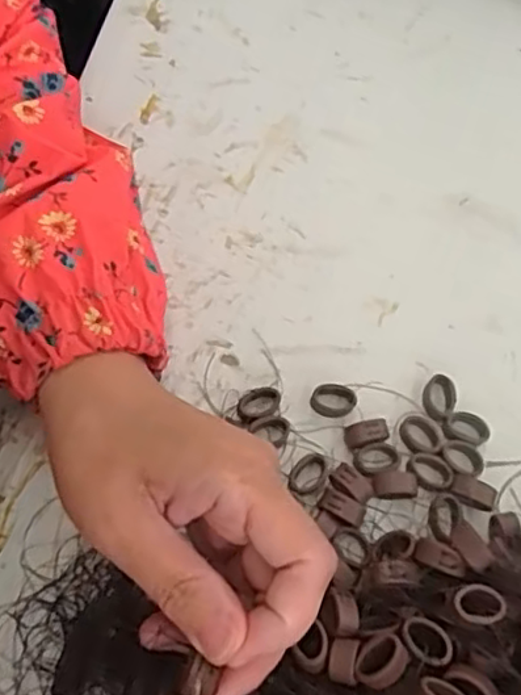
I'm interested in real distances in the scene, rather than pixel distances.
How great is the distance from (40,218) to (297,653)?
199 millimetres

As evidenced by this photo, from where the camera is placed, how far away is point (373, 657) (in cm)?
29.6

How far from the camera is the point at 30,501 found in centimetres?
33.9

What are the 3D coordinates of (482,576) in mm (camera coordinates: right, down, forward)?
(91, 93, 313)

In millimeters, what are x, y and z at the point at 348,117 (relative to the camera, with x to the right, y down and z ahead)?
(53, -138, 437)

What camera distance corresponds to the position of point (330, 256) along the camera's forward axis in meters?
0.40

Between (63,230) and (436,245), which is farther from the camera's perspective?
(436,245)

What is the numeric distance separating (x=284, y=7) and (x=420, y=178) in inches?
5.83

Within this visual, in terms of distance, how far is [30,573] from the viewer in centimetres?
32.9

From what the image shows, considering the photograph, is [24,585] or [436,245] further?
[436,245]

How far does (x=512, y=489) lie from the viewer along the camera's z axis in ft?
1.18

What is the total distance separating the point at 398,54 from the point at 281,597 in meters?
0.35

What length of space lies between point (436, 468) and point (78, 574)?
0.17 metres

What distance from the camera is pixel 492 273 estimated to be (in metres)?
0.41

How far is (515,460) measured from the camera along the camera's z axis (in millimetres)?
365

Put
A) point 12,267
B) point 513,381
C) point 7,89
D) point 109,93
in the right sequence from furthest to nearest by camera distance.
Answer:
point 109,93 > point 513,381 > point 7,89 > point 12,267

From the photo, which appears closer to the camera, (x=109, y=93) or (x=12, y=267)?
(x=12, y=267)

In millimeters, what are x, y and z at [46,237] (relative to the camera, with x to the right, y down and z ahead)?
(-87, -45, 299)

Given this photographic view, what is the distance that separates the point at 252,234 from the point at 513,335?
0.486 feet

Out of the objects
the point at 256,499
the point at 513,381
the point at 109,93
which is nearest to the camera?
the point at 256,499

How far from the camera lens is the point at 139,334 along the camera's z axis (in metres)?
0.30

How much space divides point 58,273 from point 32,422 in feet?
0.30

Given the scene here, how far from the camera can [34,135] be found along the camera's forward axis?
314 mm
